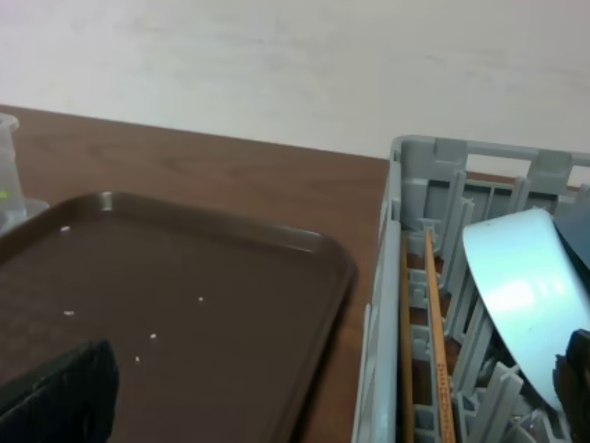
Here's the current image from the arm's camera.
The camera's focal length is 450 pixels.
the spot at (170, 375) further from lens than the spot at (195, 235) no
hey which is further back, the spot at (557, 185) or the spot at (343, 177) the spot at (343, 177)
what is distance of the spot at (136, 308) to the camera about 35.2 centimetres
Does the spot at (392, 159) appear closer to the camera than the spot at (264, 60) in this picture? yes
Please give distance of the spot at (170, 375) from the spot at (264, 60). about 42.9 centimetres
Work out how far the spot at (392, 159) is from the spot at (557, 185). about 16.4 centimetres
